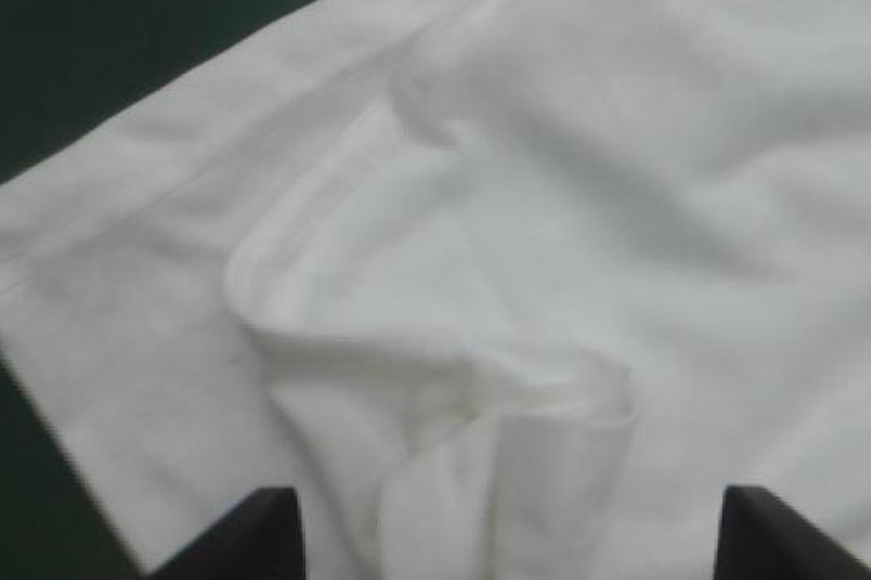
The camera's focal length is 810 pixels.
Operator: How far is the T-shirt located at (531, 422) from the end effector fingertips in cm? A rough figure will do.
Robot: About 7 cm
